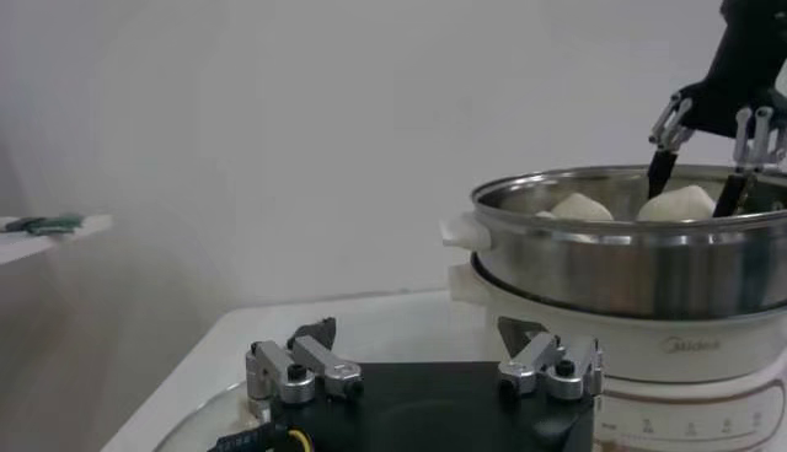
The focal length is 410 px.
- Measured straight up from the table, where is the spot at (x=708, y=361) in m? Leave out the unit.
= 0.115
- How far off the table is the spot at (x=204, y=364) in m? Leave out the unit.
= 0.000
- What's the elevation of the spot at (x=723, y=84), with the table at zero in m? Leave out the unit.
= 0.311
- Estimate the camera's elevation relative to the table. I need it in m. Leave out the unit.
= 0.310
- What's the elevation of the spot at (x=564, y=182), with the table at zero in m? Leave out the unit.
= 0.209
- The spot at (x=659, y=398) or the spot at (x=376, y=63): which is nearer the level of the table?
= spot at (x=659, y=398)
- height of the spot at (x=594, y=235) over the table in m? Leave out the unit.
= 0.216
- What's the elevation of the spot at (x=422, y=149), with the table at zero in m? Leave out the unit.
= 0.253
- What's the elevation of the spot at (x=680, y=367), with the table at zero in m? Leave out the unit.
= 0.111
